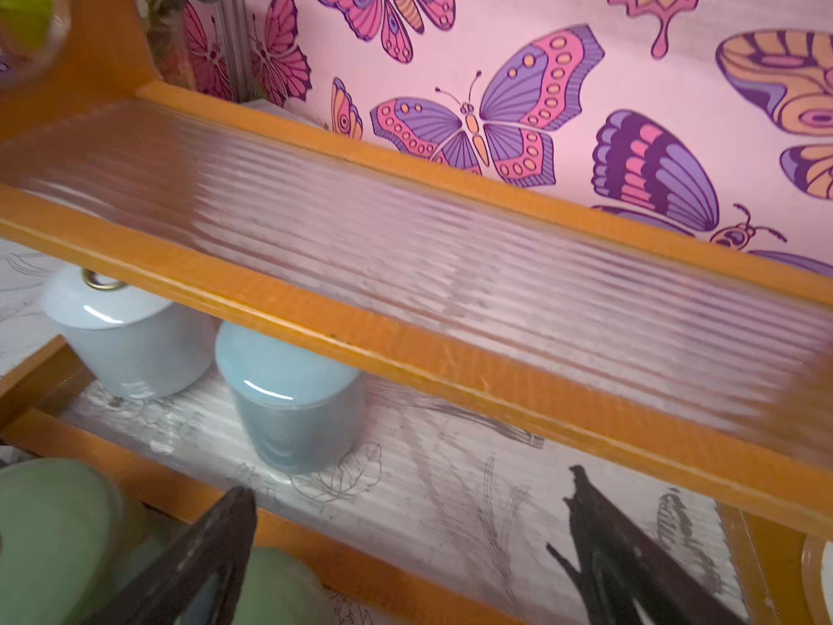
[INFO] the white canister at pixel 142,339 left or right of hand: left
[INFO] the light blue canister at pixel 298,394 left or right of hand: left
